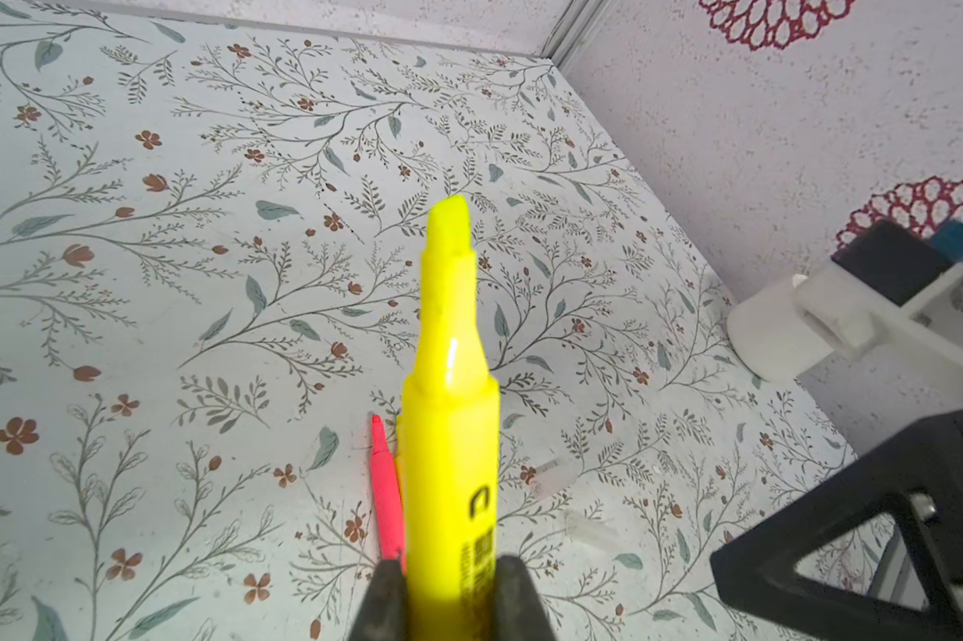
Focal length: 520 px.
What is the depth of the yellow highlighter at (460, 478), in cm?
7.7
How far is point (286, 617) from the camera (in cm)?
26.7
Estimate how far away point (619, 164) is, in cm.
73.1
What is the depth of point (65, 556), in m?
0.240
